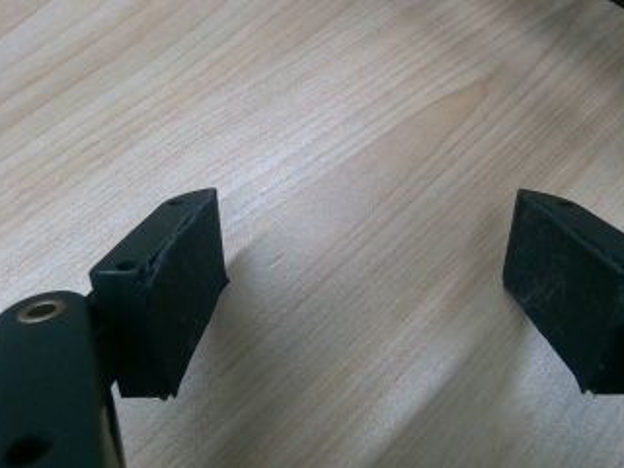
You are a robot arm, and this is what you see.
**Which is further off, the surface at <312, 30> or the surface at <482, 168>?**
The surface at <312, 30> is farther.

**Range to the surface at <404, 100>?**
I'd say 12.6 centimetres.

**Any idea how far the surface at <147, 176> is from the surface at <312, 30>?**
Looks like 7.2 centimetres.

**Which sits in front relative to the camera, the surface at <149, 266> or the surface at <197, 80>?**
Looks like the surface at <149, 266>.

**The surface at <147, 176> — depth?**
11.9 centimetres from the camera.

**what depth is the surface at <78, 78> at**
Around 13.5 centimetres.

